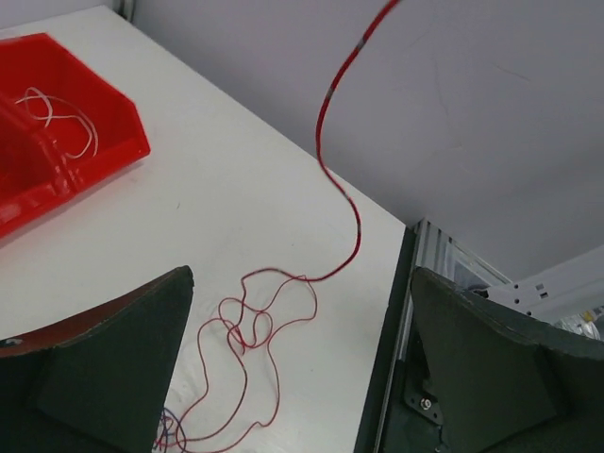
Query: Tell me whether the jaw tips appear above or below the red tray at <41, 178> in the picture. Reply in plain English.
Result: In the picture, the jaw tips are below the red tray at <41, 178>.
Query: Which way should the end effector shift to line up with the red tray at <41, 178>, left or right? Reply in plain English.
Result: Hmm, left.
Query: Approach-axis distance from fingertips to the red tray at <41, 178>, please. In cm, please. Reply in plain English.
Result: Something like 21.1 cm.
